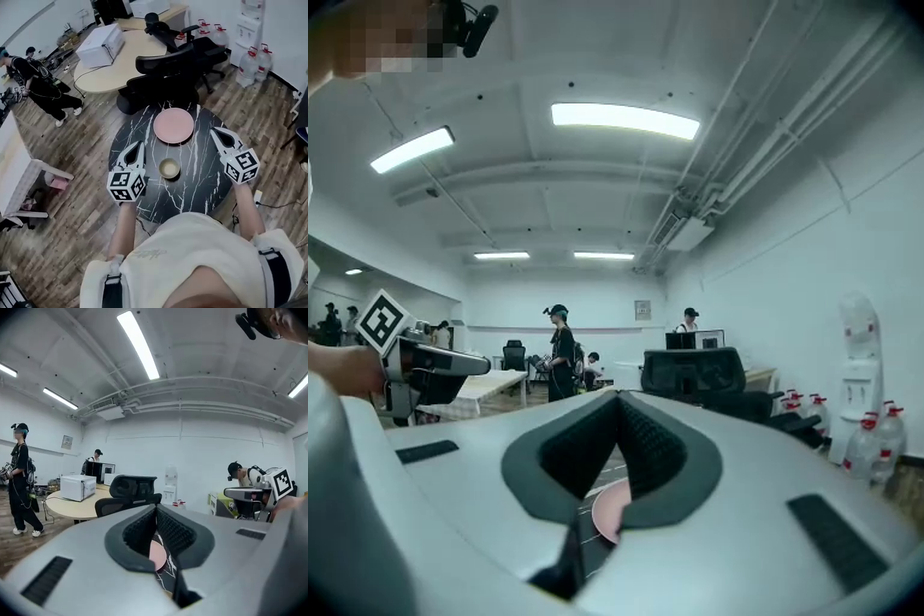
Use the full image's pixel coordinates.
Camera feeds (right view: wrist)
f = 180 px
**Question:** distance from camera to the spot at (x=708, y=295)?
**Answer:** 306.2 centimetres

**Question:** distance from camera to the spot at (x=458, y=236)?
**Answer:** 342.6 centimetres

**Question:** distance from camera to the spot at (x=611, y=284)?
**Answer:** 494.5 centimetres

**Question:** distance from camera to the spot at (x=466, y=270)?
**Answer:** 444.4 centimetres

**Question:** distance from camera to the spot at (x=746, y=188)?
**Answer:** 155.9 centimetres

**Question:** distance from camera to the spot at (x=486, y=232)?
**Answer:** 321.1 centimetres

